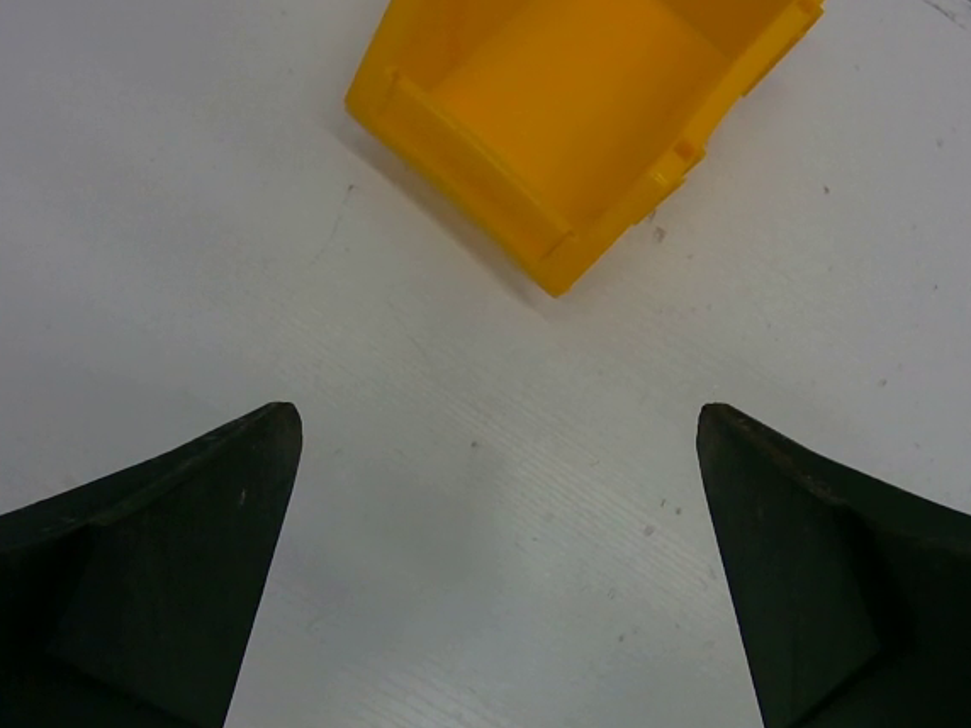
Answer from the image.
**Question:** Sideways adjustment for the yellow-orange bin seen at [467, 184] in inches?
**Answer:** Best guess: 0.6 inches to the left.

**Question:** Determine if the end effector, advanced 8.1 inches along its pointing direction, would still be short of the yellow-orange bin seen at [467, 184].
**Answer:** No.

